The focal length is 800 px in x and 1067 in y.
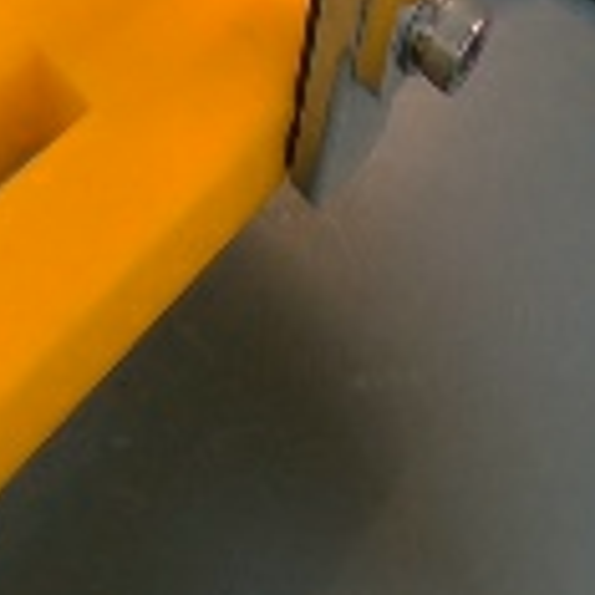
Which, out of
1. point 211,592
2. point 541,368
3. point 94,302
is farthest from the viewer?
point 541,368

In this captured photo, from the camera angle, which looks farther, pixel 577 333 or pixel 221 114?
pixel 577 333

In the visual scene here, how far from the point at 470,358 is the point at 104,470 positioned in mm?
82

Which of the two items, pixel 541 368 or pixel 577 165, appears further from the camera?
pixel 577 165

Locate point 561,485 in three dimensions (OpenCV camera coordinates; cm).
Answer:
(5.2, 2.8, 17.5)

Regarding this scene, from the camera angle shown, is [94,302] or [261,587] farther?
[261,587]

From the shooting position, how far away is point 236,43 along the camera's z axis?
4.82 inches

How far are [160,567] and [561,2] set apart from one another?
0.535 feet

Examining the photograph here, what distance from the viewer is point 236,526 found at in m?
0.16

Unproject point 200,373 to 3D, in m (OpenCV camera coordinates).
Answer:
(-0.021, 0.013, 0.177)

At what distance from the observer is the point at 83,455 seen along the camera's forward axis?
16.7 centimetres

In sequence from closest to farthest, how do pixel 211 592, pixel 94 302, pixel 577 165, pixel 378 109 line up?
pixel 94 302, pixel 378 109, pixel 211 592, pixel 577 165

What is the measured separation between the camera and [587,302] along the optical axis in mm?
194

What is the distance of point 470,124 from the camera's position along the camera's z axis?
213 millimetres

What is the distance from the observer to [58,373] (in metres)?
0.10

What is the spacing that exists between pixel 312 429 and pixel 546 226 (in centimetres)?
7.1

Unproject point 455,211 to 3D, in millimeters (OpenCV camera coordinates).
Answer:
(37, -16, 202)

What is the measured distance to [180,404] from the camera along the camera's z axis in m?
0.17

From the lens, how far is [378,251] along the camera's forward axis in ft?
0.64

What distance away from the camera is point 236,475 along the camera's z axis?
169mm

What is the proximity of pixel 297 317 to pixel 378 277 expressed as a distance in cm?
2.1

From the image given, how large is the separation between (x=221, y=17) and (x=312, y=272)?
7.4cm

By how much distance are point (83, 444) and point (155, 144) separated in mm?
74
